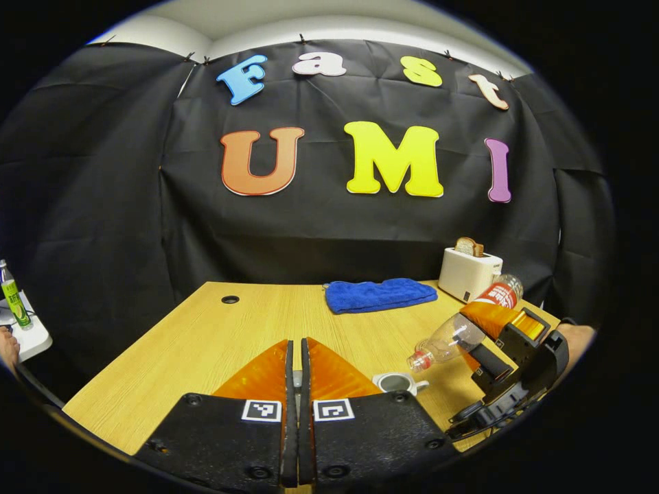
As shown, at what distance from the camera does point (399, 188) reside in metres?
0.670

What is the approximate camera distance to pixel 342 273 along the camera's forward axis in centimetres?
71.1

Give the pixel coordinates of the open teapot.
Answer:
(399, 383)

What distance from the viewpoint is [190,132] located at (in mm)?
616

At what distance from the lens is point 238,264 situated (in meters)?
0.695

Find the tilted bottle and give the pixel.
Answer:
(448, 337)

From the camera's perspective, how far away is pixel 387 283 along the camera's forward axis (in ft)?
2.196

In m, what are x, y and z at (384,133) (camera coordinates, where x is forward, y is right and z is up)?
(0.637, 0.198, 0.432)

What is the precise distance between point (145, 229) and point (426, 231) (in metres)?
0.966

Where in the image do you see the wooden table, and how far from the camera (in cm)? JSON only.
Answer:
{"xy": [218, 350], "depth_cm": 32.5}

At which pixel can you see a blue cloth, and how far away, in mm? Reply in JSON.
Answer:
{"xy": [379, 295], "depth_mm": 588}

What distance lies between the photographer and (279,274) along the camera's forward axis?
0.708 m

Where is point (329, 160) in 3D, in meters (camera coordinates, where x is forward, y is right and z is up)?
(0.663, 0.009, 0.319)

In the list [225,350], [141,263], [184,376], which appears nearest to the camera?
[184,376]

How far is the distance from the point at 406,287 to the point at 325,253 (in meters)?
0.284

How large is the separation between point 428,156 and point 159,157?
0.979m

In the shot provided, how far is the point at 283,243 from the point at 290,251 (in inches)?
1.34

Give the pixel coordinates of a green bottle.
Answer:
[14, 300]

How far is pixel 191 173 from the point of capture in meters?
0.637

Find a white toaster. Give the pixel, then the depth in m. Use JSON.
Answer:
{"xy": [469, 273], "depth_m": 0.546}

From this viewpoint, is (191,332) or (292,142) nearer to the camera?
(191,332)

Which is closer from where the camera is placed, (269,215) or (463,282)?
(463,282)

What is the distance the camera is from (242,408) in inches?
2.17
